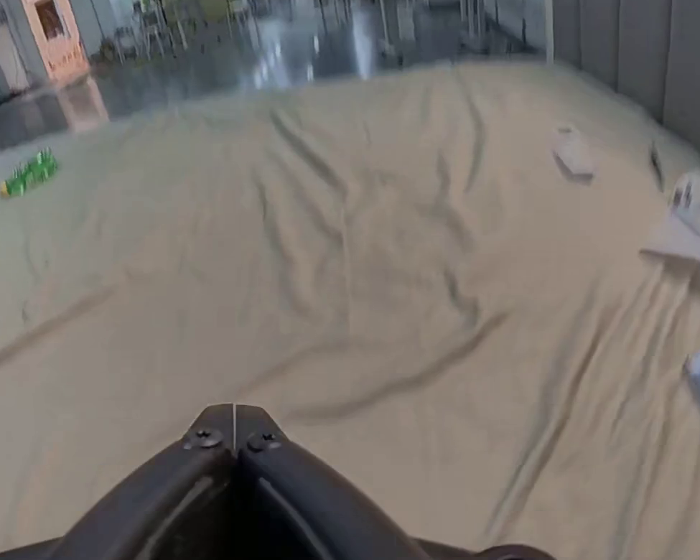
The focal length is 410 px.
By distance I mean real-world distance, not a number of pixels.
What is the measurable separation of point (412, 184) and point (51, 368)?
520 millimetres

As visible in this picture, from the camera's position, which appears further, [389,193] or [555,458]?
[389,193]

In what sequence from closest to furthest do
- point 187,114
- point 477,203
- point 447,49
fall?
point 477,203 < point 187,114 < point 447,49

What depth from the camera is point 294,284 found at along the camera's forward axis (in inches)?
17.39

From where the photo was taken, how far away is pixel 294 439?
0.312 m

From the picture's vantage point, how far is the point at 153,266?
18.77 inches

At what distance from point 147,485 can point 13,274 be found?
2.053 feet

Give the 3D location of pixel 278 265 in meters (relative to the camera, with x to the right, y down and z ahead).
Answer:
(-0.081, -0.017, 0.464)

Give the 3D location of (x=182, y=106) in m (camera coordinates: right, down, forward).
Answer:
(-0.457, -0.491, 1.004)

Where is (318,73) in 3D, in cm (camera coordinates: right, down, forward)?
(-18.5, -162.2, 295.9)

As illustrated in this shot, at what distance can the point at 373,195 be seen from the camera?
0.560 meters

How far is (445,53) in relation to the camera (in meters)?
2.967

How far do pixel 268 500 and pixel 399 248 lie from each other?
1.355 feet

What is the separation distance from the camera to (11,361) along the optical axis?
356 millimetres

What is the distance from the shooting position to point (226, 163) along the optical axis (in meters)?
0.680

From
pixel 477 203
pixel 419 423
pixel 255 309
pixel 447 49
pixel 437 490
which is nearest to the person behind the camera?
pixel 437 490

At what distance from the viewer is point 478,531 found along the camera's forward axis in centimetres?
25.2

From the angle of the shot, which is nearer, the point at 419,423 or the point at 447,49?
the point at 419,423

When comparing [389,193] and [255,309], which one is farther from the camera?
[389,193]

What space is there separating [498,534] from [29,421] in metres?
0.423

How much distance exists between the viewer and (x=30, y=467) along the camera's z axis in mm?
267

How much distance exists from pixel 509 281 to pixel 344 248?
191 millimetres

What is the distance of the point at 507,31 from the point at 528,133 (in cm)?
361.7
